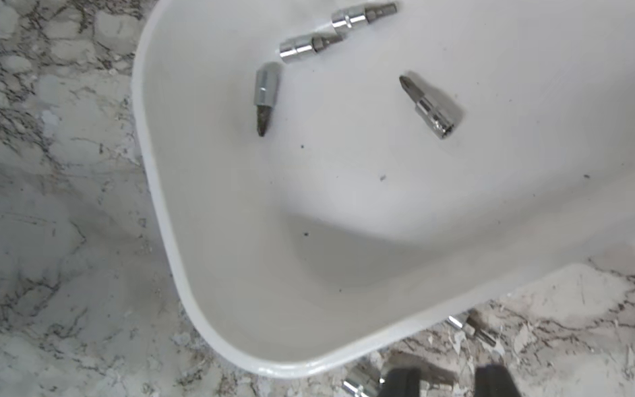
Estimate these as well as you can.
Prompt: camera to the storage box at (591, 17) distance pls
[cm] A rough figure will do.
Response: 19

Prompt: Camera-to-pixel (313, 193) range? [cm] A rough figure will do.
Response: 24

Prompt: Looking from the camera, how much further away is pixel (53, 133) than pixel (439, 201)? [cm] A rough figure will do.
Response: 11

